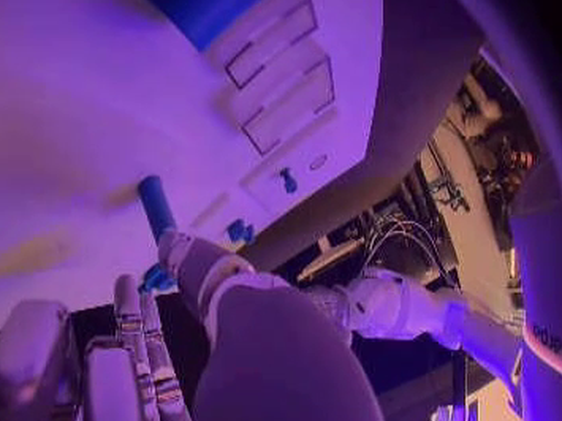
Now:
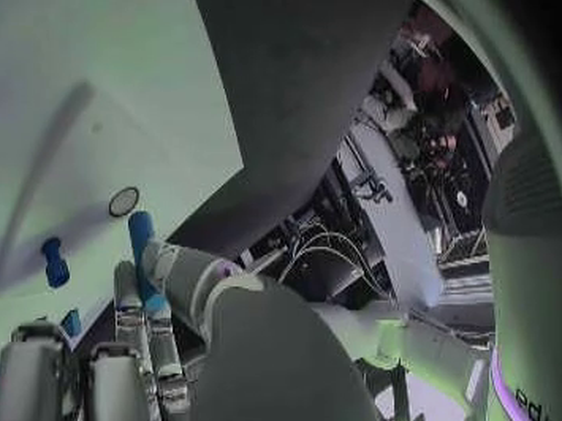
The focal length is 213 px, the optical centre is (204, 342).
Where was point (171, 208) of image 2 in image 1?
[325, 175]
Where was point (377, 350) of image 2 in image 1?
[443, 329]
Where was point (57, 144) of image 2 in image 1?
[316, 125]
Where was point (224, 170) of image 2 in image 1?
[354, 159]
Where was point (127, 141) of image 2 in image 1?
[331, 134]
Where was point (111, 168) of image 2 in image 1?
[321, 144]
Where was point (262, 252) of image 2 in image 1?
[339, 240]
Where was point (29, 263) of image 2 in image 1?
[270, 175]
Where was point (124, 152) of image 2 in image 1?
[328, 138]
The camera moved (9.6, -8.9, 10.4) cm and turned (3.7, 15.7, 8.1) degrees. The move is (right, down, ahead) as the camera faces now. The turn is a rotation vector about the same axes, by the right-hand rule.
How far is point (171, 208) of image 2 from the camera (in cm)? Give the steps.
Same point in image 1: (325, 175)
Lens distortion: too large to triangulate
Depth by eye: about 16.6 cm
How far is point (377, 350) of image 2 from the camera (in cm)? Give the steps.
Same point in image 1: (443, 329)
Lens distortion: too large to triangulate
Depth by eye: about 38.5 cm
